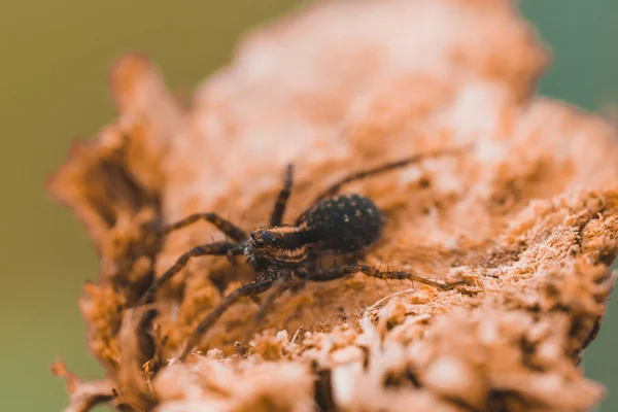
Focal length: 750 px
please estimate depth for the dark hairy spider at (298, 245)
approx. 0.036m
